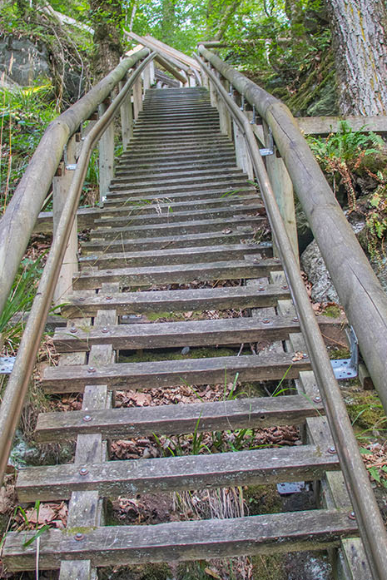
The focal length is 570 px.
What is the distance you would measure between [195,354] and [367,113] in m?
2.51

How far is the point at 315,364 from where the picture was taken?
2.15 m

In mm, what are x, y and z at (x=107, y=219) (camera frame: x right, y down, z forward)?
(-701, -582, 4665)

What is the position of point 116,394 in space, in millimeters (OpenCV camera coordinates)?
(-447, 604, 3330)

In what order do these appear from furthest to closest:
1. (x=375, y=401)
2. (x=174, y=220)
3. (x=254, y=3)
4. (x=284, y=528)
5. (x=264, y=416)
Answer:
(x=254, y=3), (x=174, y=220), (x=375, y=401), (x=264, y=416), (x=284, y=528)

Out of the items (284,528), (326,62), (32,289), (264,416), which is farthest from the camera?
(326,62)

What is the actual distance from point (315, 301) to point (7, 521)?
93.5 inches

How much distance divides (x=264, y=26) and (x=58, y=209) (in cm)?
602

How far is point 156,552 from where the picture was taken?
1.96 metres

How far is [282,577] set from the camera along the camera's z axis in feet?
7.75

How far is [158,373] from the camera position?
2686 mm

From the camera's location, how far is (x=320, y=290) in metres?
3.98

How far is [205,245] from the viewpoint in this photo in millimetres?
4132

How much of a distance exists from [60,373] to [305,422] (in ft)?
3.81

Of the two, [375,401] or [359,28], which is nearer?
[375,401]

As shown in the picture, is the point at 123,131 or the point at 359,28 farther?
the point at 123,131

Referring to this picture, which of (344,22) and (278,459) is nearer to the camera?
(278,459)

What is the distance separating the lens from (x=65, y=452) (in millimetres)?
2840

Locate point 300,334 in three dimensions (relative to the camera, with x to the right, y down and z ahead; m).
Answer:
(0.54, 0.22, 2.91)

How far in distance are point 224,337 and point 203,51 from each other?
6.64m

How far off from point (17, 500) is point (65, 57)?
25.4ft

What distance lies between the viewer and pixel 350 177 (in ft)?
13.4

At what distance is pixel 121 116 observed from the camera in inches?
290
